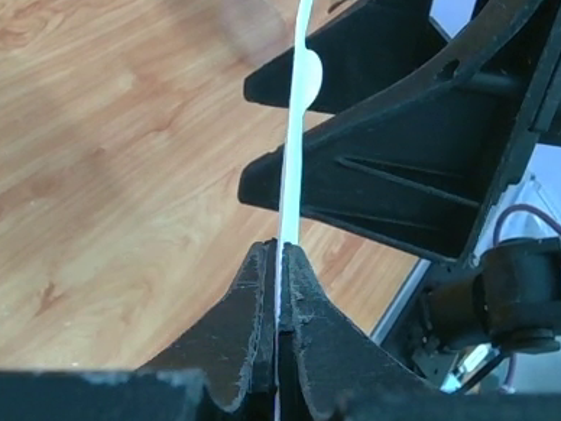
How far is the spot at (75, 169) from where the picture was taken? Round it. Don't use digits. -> forty-three centimetres
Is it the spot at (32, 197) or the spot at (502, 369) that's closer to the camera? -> the spot at (32, 197)
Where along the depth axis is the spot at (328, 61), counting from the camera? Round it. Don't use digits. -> twenty-nine centimetres
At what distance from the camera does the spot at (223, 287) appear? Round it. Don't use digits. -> forty-eight centimetres
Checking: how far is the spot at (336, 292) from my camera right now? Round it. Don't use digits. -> fifty-four centimetres
